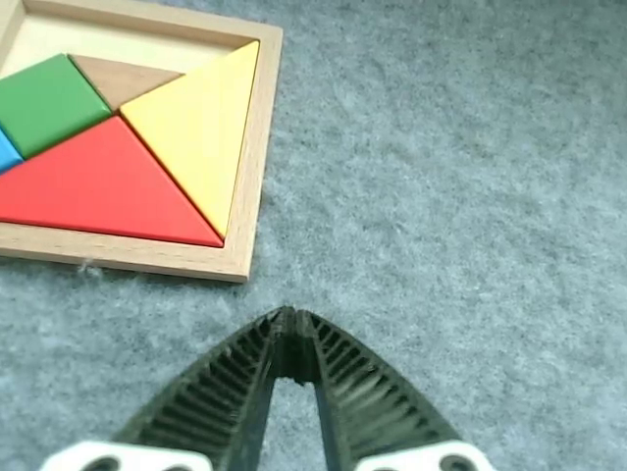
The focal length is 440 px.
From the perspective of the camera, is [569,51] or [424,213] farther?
[569,51]

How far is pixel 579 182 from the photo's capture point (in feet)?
0.684

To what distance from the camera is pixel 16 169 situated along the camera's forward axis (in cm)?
16.0

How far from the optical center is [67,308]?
0.154 m

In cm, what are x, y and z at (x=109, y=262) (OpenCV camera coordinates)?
(-7.0, 0.9, 15.5)

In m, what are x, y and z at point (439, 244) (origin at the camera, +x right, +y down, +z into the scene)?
(0.053, 0.004, 0.184)

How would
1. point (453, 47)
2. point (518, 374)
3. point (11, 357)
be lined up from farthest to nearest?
point (453, 47), point (518, 374), point (11, 357)

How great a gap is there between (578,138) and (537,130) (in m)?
0.022

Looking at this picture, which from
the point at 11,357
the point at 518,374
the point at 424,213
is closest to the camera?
the point at 11,357

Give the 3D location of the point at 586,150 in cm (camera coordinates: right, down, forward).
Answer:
(13.5, -4.2, 21.7)

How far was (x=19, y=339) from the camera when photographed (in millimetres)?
148

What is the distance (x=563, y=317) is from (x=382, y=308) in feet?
0.252

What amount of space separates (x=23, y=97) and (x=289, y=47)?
0.114 metres

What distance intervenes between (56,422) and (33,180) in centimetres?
8.2

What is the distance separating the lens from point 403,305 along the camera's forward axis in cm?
17.1

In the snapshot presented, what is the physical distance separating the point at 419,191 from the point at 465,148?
0.035 m

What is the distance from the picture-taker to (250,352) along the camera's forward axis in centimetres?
10.8

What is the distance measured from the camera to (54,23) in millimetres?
196

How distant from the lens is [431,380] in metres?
0.162

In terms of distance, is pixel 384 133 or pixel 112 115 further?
pixel 384 133

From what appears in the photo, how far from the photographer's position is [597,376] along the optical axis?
0.563 ft

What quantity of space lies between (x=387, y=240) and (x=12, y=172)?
0.141 m

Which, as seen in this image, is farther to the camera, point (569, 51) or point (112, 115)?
point (569, 51)
